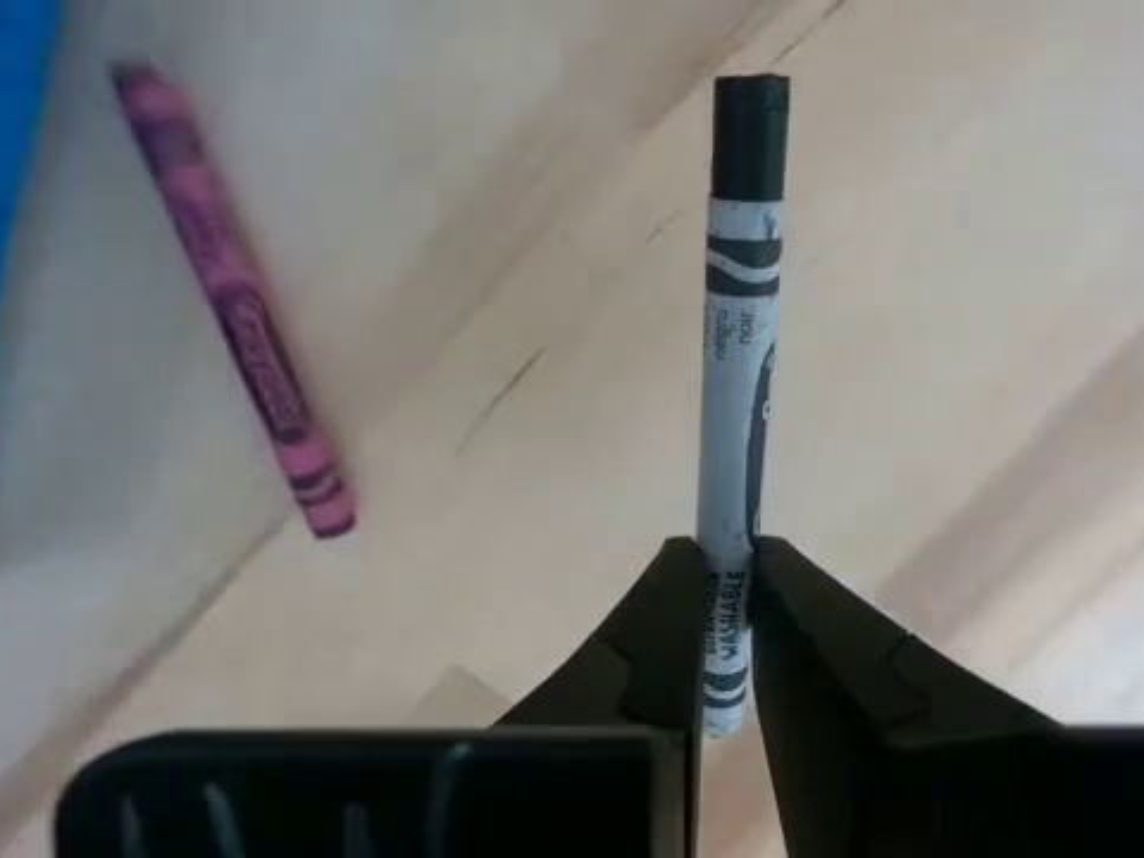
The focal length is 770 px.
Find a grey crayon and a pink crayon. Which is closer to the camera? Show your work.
Grey crayon: at (737, 358), depth ≈ 9.3 cm
Pink crayon: at (227, 296), depth ≈ 12.7 cm
Depths: 9.3 < 12.7
Closer to the camera: grey crayon
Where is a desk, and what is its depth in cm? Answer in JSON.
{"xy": [1047, 358], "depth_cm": 17.1}
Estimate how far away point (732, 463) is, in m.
0.098
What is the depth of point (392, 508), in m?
0.147
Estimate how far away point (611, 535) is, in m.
0.160
